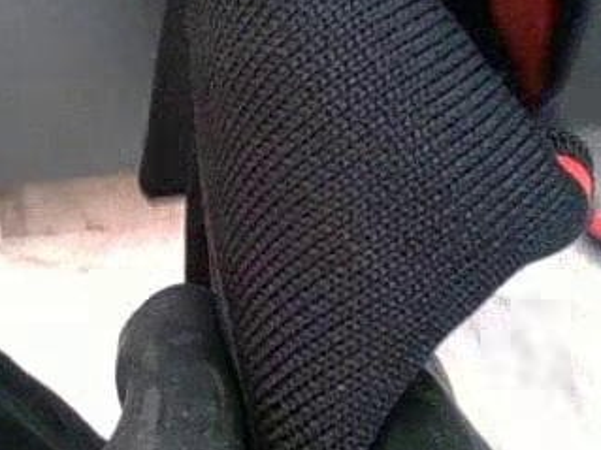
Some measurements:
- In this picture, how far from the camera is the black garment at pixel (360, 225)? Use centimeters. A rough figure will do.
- The range from the camera to the black garment at pixel (360, 225) is 6 cm.
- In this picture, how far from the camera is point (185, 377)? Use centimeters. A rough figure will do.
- The range from the camera to point (185, 377) is 6 cm.
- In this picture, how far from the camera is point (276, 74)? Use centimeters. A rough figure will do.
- The range from the camera to point (276, 74) is 6 cm.
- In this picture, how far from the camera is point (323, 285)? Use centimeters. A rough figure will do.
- The range from the camera to point (323, 285) is 6 cm.
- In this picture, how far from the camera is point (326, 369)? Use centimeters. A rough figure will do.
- The range from the camera to point (326, 369) is 6 cm.
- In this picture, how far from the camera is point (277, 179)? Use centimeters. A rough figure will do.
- The range from the camera to point (277, 179) is 6 cm.
